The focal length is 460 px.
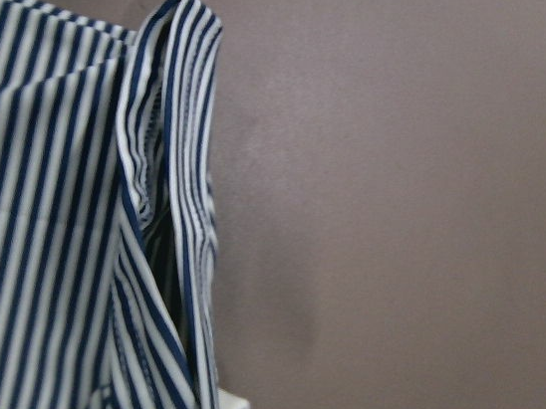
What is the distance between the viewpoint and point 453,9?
0.290 meters

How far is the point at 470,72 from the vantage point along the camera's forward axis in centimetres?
28.7

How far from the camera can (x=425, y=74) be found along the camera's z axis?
0.269 metres

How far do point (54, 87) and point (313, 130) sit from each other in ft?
0.376

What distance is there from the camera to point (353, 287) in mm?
220

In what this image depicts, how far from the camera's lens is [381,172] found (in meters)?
0.240

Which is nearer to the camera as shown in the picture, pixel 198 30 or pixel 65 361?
pixel 65 361

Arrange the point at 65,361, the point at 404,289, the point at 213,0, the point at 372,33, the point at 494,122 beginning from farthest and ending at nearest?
the point at 494,122 > the point at 372,33 > the point at 404,289 > the point at 213,0 > the point at 65,361

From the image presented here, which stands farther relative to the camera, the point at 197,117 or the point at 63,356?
the point at 197,117

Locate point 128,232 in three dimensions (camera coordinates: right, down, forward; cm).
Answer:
(-4.9, 0.9, 15.7)

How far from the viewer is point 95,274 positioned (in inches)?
6.78

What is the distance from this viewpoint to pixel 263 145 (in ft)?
0.694

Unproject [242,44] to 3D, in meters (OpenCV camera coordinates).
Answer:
(-0.014, -0.075, 0.216)

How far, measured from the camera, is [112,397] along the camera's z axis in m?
0.152

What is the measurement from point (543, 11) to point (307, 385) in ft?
1.037

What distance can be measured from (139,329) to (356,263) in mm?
111

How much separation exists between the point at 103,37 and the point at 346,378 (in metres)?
0.179

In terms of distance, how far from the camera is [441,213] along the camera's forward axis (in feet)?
0.836

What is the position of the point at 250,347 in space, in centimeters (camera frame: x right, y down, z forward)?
(-0.9, 6.0, 19.2)

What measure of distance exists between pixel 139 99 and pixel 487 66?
22.9cm

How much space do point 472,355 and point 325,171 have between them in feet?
0.423

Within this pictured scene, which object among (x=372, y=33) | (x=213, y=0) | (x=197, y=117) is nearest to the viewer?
(x=197, y=117)

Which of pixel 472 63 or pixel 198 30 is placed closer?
pixel 198 30
